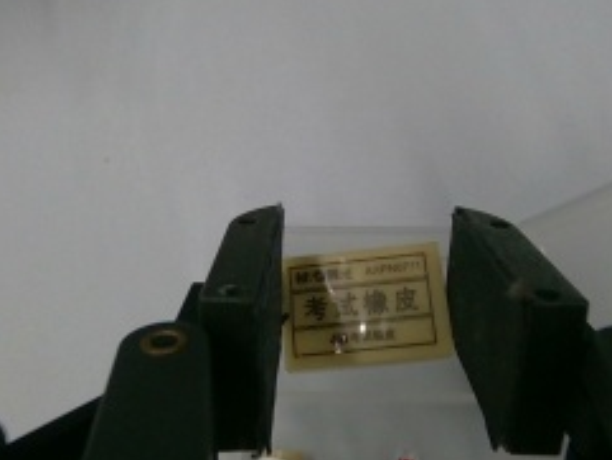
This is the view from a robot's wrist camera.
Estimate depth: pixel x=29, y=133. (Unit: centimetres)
That's 18.1 centimetres.
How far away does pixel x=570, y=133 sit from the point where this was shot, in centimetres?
Around 17.4 centimetres.
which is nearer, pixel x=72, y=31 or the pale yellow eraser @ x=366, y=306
It looks like the pale yellow eraser @ x=366, y=306 is nearer.
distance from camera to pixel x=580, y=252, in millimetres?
That's 129 millimetres.
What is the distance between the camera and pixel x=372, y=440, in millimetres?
Maybe 144 millimetres.
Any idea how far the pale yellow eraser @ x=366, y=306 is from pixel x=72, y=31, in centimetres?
Straight line: 15.9 centimetres.
